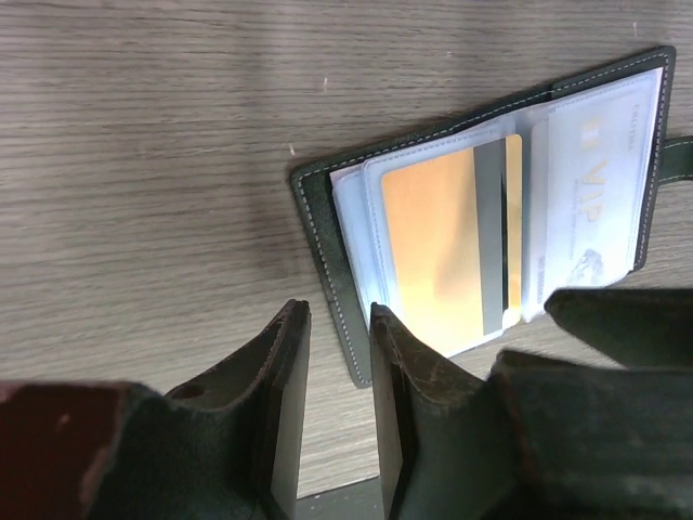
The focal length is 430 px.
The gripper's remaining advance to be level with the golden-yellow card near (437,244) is 1.0 inches.
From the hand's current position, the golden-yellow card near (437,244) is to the right.
